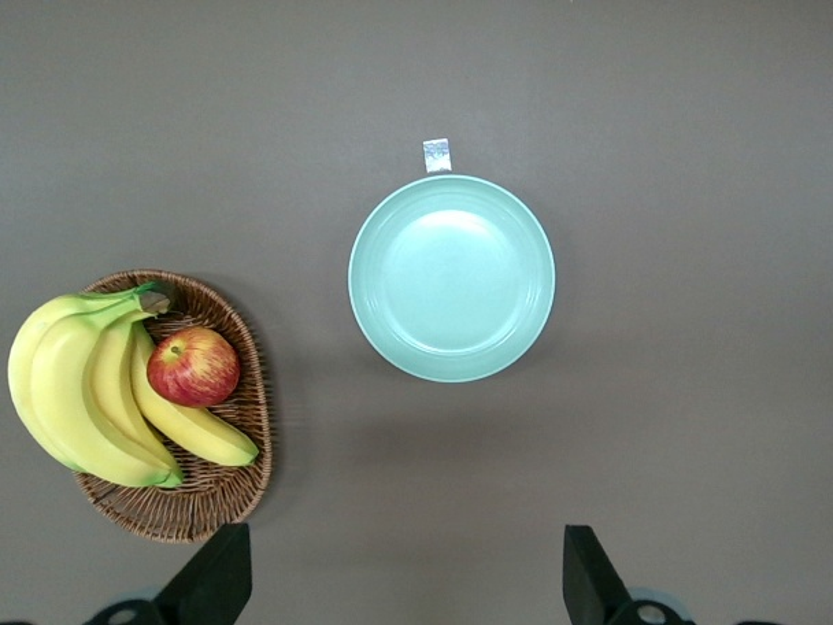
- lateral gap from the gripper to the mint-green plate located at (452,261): 0.8 inches right
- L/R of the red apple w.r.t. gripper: Left
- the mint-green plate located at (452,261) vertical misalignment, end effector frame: 4.1 inches up
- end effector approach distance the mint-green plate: 14.6 inches
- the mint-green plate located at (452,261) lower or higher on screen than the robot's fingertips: Higher
